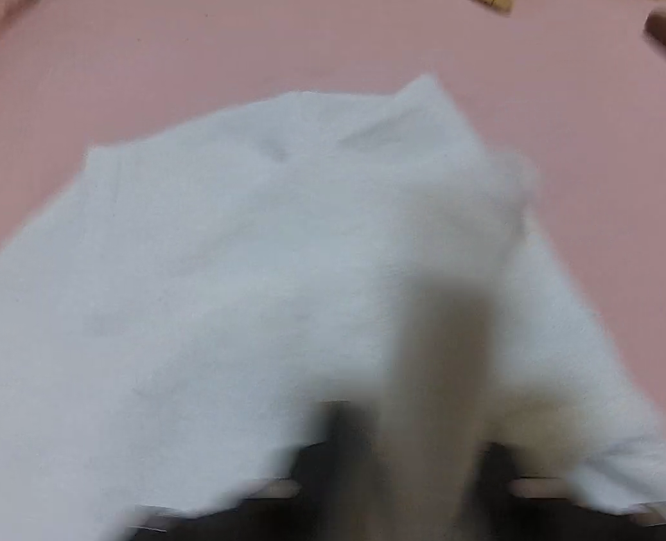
Q1. Tell me how far into the scene the point at (x=392, y=108) sits, measured from the camera.
A) 286mm
B) 117mm
C) 75mm
D) 183mm
A1. D)

Q2. Estimate how far from the lens the point at (x=263, y=477) is.
A) 116mm
B) 285mm
C) 182mm
D) 74mm
A2. A)

Q3. Range to the white cardigan seen at (x=209, y=274)?
A) 269mm
B) 155mm
C) 468mm
A3. B)

Q4. How do the point at (x=376, y=24) and the point at (x=115, y=453) compare, which is closer to the camera?
A) the point at (x=115, y=453)
B) the point at (x=376, y=24)
A4. A)

Q5. Checking: how far is the point at (x=409, y=33) from my camera right now?
A) 244mm
B) 113mm
A5. A)

Q6. Camera distance of the point at (x=302, y=331)?
A) 138mm
B) 65mm
A6. A)

